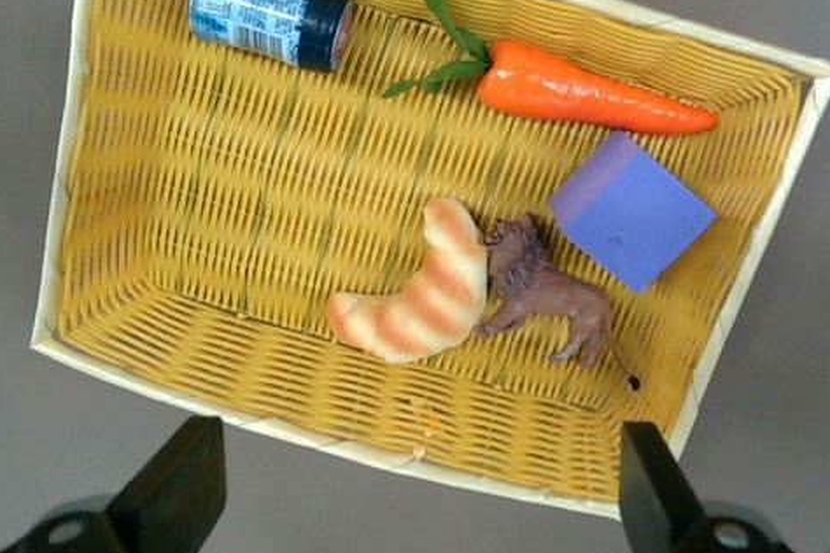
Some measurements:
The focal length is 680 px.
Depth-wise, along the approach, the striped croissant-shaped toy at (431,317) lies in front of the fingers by 0.241 metres.
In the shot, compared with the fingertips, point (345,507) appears lower.
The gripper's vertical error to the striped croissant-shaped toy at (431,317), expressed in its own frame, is 0.045 metres down.
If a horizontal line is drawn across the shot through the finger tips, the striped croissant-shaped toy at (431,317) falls above it.
